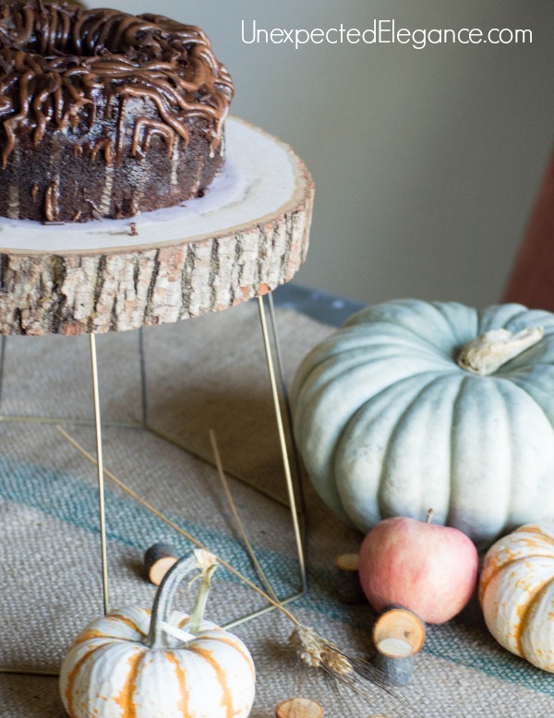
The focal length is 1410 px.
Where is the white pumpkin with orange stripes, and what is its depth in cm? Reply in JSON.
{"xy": [158, 662], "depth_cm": 73.2}
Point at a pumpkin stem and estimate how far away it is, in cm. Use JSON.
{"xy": [169, 592], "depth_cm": 73.4}
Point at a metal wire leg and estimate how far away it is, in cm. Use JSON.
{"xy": [283, 443], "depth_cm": 89.2}
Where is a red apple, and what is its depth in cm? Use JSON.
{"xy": [418, 568], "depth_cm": 84.6}
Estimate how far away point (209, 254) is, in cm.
80.0
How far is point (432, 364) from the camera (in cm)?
93.4
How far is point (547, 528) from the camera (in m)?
0.86
